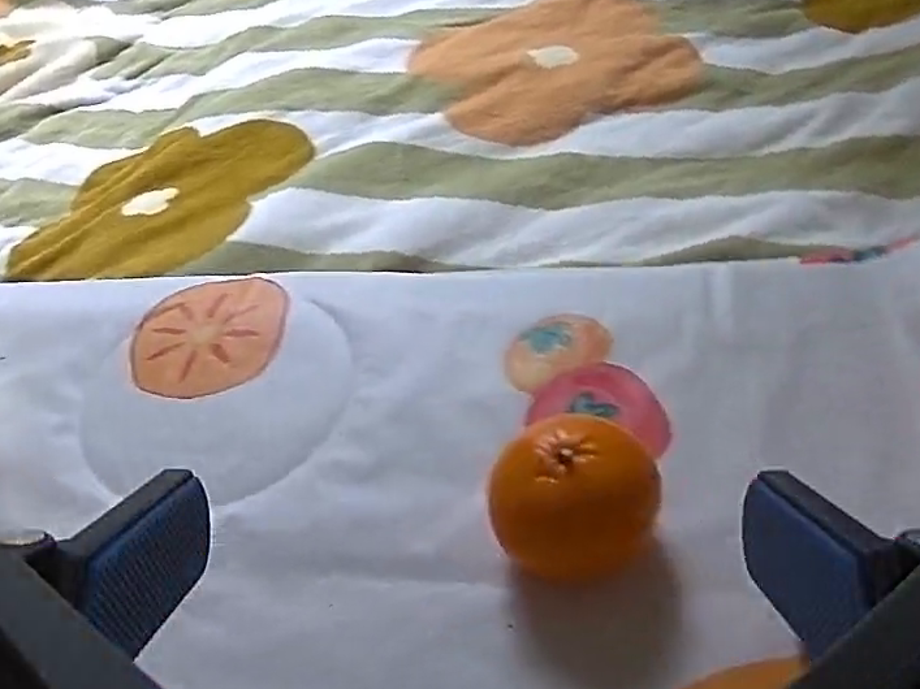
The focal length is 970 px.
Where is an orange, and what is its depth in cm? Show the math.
Pixel: (574, 485)
Edges: (488, 497), (660, 497)
Size in pixels = 660 − 488 = 172 px
Physical size ≈ 5.9 cm
Distance = focal length × physical size / size in pixels = 970 × 5.9 / 172 = 33.3 cm
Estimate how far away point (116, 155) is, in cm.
97.3
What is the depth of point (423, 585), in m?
0.344
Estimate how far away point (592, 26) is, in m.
0.984
